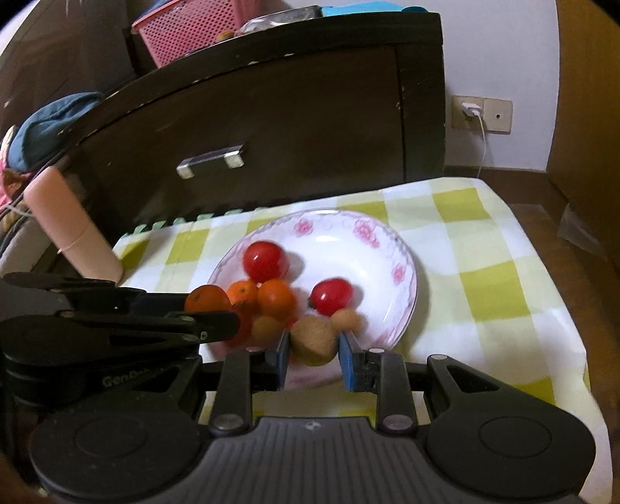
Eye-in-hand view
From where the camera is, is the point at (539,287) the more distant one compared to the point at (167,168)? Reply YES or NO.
NO

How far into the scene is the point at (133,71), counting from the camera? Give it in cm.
43.0cm

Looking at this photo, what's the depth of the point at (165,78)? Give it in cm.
24.1cm

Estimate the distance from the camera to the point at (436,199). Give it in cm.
28.9cm

